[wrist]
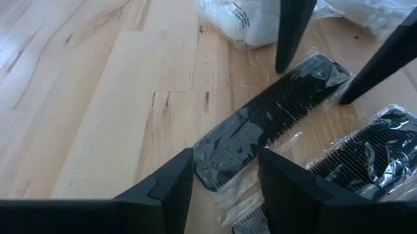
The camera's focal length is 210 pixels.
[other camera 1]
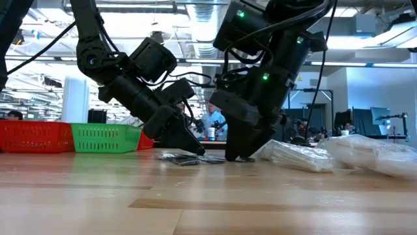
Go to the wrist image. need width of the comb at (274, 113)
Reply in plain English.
The width across the comb at (274, 113) works out to 0.030 meters.
